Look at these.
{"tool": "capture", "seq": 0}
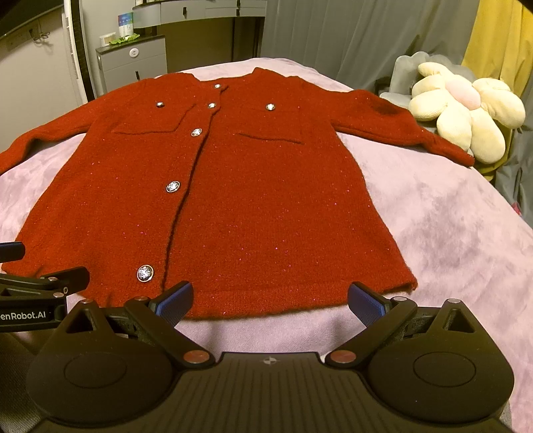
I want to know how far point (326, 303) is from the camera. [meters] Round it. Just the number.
0.22
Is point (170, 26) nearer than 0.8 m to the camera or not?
No.
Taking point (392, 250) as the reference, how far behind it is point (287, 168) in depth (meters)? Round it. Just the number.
0.08
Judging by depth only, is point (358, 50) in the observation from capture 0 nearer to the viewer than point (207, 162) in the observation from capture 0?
No.
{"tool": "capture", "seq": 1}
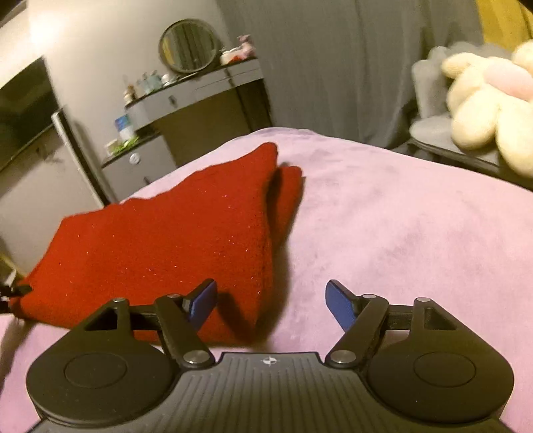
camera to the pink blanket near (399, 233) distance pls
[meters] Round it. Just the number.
0.21
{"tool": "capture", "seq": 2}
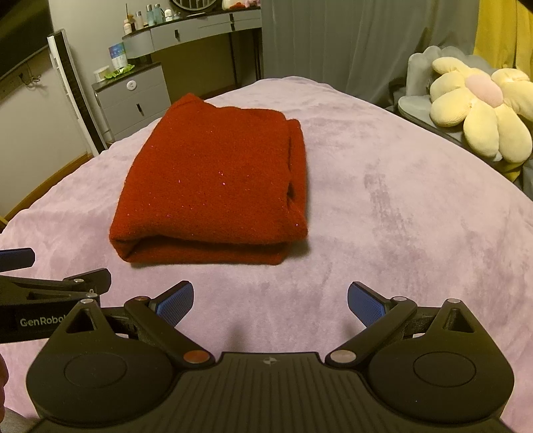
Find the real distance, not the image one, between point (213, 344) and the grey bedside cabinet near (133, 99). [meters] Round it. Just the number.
1.41
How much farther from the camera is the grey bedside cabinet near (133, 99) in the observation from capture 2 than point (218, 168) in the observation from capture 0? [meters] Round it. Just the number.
0.81
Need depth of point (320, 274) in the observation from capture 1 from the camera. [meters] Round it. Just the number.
0.21
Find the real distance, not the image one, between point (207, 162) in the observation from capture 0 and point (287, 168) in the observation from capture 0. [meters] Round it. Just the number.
0.11
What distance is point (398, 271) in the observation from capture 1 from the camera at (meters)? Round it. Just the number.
0.18
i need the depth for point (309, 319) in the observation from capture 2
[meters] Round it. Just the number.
0.23
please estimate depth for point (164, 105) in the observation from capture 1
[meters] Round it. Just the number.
1.21
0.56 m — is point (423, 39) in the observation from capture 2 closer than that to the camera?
No.
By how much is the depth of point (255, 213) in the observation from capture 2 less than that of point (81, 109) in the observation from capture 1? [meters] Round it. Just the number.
0.94
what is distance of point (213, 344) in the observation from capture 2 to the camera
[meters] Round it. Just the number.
0.22
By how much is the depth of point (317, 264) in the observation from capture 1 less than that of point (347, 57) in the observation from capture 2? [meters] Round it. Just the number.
0.85
